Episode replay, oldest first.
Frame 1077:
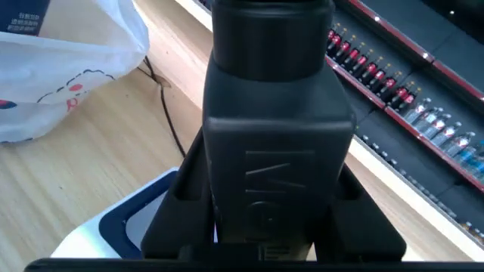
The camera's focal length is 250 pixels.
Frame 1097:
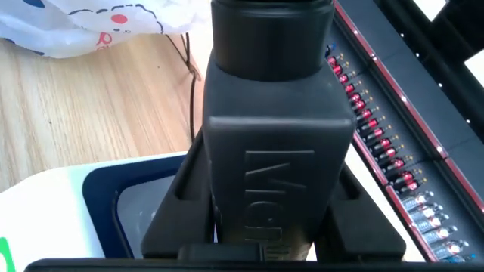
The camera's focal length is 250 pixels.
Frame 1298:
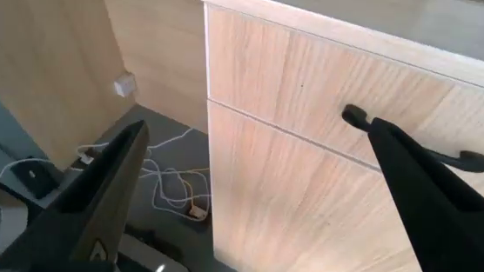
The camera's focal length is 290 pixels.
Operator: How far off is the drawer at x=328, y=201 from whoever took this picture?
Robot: ~0.417 m.
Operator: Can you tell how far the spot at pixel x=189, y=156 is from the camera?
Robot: ~1.196 m.
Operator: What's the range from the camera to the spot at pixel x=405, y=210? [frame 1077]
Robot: ~0.429 m.
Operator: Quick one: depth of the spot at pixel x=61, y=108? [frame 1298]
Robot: ~1.092 m.
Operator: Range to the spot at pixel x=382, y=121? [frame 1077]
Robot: ~1.748 m.
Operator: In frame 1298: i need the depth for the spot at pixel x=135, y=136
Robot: ~0.107 m.
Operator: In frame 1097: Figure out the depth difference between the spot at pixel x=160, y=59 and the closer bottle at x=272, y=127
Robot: ~0.324 m.
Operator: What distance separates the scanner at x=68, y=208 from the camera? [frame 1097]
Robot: ~0.088 m.
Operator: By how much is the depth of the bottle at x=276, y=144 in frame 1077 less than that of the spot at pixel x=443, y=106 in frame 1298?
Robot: 0.178 m.
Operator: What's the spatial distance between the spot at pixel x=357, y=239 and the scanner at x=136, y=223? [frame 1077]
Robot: ~0.144 m.
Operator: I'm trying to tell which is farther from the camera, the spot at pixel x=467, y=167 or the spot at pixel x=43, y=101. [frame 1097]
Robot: The spot at pixel x=467, y=167.
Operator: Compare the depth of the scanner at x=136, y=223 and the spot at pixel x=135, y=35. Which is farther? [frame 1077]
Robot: The spot at pixel x=135, y=35.
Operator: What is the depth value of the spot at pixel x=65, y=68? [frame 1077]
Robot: ~0.215 m.
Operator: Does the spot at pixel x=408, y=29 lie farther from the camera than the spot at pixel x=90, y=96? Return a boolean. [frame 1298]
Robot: False
